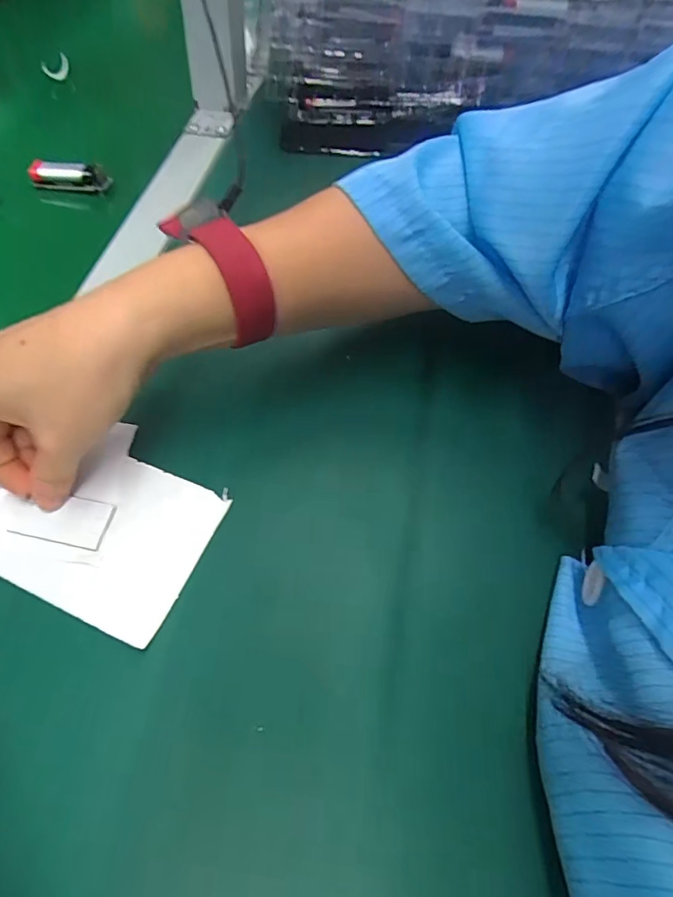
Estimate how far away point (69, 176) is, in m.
0.411
